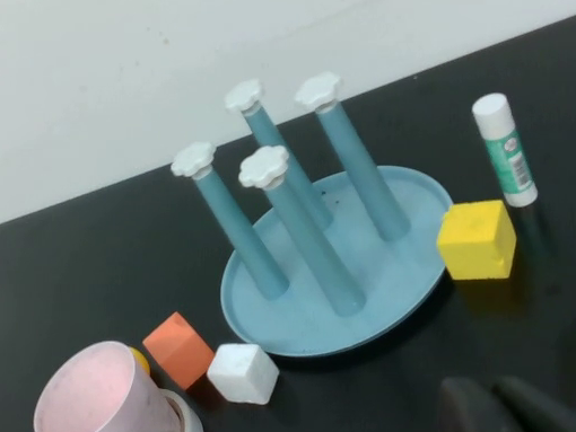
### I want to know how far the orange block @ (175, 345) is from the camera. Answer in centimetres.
approximately 43.2 cm

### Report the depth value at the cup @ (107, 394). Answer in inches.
approximately 16.2 in

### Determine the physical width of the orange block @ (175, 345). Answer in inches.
approximately 1.7 in

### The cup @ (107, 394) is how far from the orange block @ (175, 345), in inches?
approximately 2.0 in

